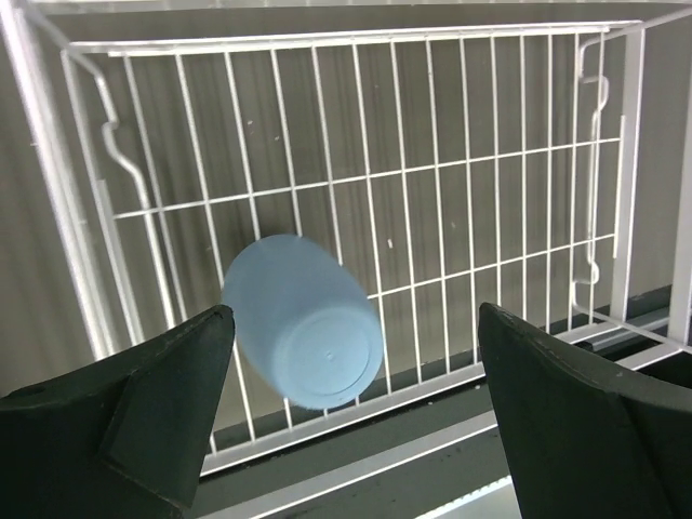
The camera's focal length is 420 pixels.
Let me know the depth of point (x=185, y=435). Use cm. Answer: 10.9 cm
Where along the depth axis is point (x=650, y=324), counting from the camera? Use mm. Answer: 474 mm
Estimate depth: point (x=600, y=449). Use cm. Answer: 7.4 cm
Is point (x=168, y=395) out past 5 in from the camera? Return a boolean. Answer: false
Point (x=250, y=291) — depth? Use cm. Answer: 21.2 cm
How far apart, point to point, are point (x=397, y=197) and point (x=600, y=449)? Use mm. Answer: 283 mm
